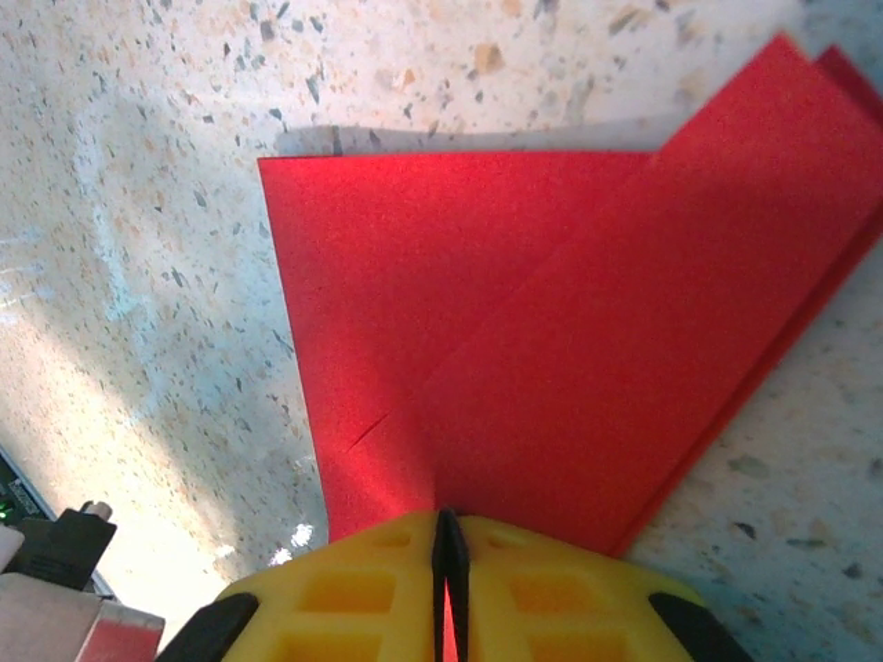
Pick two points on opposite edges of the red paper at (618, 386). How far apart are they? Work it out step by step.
Actual span ~ 4.5 cm
Endpoints: (564, 154), (649, 516)
Span in pixels = sqrt((649 - 564)**2 + (516 - 154)**2) = 372 px
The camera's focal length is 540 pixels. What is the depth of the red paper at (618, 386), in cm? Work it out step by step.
Depth = focal length * actual span / span in pixels = 540 * 4.5 / 372 = 6.5 cm
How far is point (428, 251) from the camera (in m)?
0.07
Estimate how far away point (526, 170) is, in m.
0.06
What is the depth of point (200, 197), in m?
0.11
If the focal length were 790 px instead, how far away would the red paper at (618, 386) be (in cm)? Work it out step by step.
Depth = focal length * actual span / span in pixels = 790 * 4.5 / 372 = 9.6 cm
